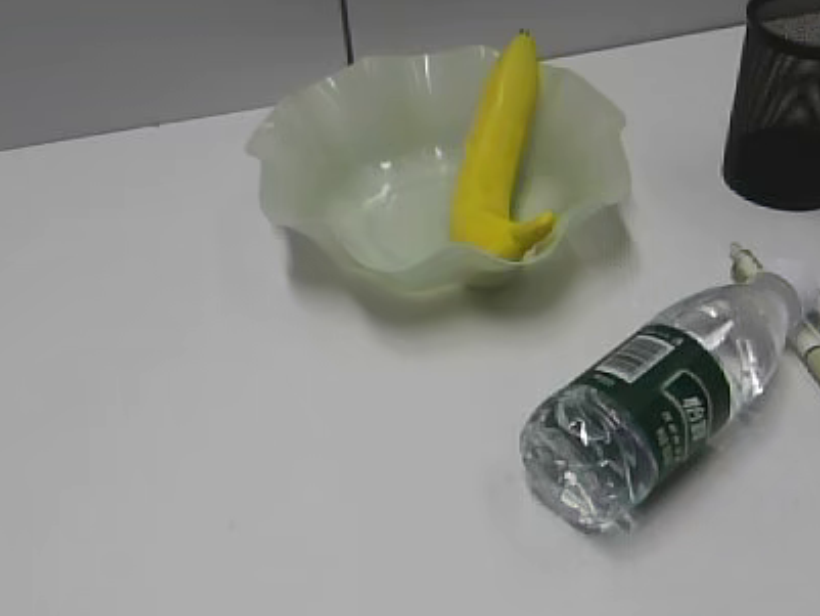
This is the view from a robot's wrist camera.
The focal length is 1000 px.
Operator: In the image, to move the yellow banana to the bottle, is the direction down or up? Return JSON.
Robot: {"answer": "down"}
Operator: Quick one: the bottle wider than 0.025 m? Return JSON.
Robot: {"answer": true}
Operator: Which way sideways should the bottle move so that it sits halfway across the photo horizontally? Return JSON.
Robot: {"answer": "left"}
